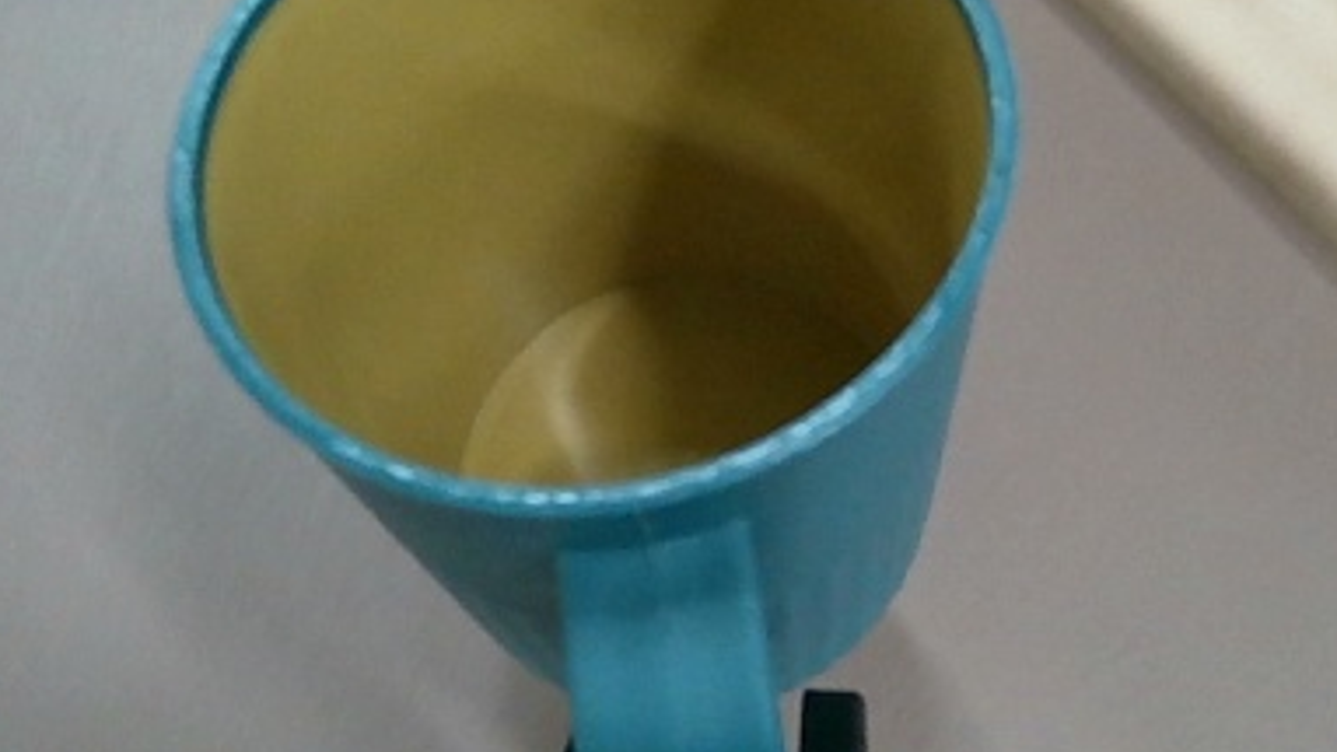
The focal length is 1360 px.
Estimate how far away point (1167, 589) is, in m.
0.270
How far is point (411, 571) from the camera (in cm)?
25.4
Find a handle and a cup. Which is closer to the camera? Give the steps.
Handle: at (673, 683), depth ≈ 11.6 cm
Cup: at (603, 194), depth ≈ 20.1 cm
Depths: 11.6 < 20.1
Answer: handle
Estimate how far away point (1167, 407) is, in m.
0.290
